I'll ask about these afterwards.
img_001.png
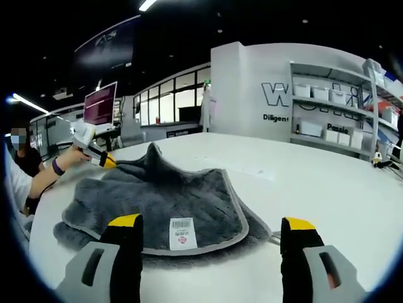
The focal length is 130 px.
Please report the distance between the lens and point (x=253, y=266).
0.102m.
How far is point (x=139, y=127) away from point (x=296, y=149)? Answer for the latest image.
2.809m.
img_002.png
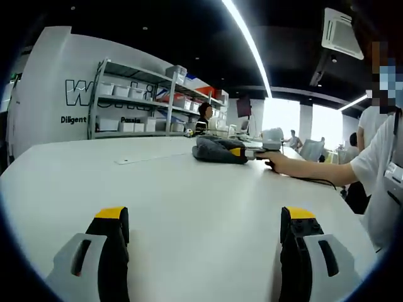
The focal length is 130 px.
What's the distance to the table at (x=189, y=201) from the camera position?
0.197m.
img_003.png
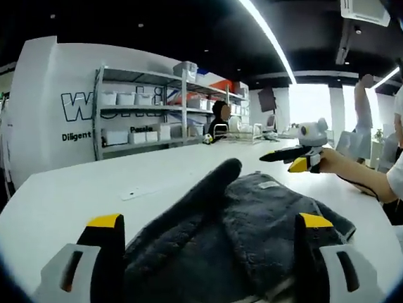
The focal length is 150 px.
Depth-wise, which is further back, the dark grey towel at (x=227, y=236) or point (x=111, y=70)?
Point (x=111, y=70).
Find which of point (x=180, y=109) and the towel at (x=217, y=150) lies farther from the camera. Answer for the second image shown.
Point (x=180, y=109).
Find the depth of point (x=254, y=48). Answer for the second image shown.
1.962m.
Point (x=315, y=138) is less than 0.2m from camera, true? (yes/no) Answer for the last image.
No.
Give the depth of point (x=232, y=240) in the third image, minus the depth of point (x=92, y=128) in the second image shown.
-1.210m.
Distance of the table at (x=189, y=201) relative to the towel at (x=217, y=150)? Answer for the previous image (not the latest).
0.278m.
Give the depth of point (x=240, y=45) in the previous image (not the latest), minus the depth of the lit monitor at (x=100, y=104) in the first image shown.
1.853m.
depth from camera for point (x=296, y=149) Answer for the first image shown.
0.641m.
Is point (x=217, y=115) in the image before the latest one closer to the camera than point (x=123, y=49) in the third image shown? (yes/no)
No.
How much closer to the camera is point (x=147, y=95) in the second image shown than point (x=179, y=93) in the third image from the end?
1.466m.
